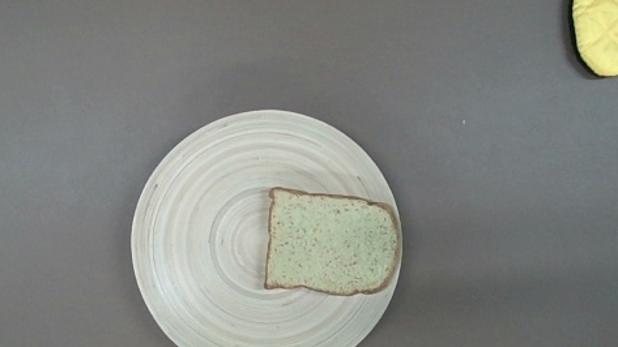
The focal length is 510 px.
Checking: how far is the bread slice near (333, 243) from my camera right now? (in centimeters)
Around 56.6 centimeters

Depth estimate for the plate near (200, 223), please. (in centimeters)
Around 59.7 centimeters

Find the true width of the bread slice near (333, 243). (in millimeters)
Around 146 millimeters

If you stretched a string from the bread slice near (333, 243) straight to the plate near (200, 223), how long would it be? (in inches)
Around 6.1 inches

